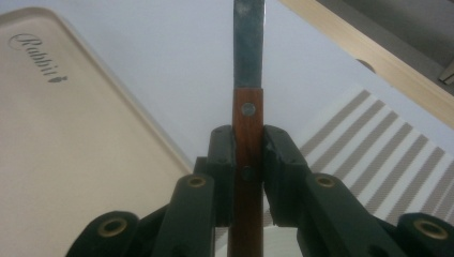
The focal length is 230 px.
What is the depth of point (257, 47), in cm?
8.9
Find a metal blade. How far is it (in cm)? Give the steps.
Position in the image: (248, 43)
Edges: (233, 43), (262, 43)
Span in pixels = 262 - 233 = 29 px
Physical span ≈ 1.1 cm
Depth = focal length * physical span / span in pixels = 230 * 1.1 / 29 = 8.7 cm
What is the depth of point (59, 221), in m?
0.21
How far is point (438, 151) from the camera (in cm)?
29.7
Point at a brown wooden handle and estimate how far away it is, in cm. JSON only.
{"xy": [246, 161], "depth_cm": 8.9}
